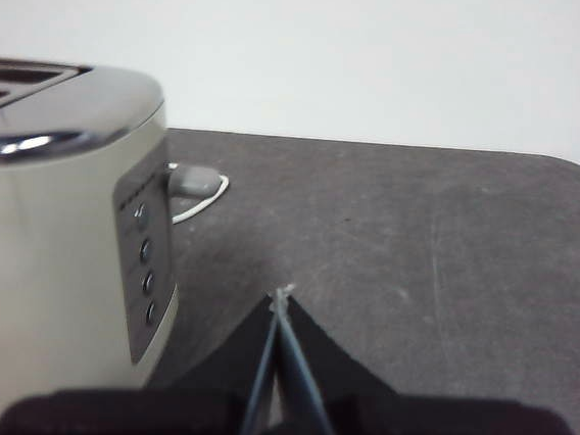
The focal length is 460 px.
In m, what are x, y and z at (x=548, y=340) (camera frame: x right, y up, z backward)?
(0.201, -0.096, -0.362)

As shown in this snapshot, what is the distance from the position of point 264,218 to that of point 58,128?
34.1cm

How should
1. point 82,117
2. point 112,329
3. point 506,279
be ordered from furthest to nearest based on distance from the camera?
point 506,279 → point 112,329 → point 82,117

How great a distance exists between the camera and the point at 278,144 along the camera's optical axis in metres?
0.742

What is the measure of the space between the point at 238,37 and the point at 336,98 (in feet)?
0.590

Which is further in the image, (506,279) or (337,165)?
(337,165)

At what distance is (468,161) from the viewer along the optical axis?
0.715m

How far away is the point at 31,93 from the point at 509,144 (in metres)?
0.709

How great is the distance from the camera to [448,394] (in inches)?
12.11

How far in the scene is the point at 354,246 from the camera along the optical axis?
471 millimetres

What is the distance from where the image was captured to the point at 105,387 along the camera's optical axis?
0.759 feet

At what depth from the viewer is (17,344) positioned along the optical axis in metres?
0.201

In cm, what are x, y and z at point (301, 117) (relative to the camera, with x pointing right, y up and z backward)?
(1.9, 16.6, -76.3)

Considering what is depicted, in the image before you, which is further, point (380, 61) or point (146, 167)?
point (380, 61)

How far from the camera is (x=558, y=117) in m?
0.713

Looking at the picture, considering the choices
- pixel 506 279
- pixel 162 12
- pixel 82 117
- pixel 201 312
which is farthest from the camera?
pixel 162 12

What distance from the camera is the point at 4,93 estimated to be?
216mm

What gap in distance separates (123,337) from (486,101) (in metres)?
0.663

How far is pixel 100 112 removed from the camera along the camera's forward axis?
0.206 m

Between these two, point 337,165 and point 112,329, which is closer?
point 112,329

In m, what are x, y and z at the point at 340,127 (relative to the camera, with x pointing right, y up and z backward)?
(0.084, 0.150, -0.762)

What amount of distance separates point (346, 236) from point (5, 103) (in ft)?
1.150

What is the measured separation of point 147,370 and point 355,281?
0.208m
